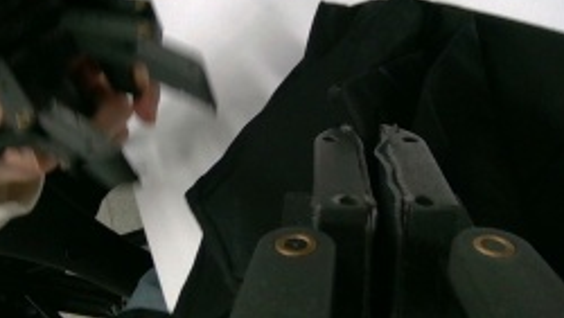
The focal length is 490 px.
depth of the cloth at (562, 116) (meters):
0.158
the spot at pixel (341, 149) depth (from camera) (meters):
0.106
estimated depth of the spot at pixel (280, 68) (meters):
0.288
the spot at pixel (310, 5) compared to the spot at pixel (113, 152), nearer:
spot at pixel (113, 152)
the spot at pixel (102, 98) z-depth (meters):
0.272
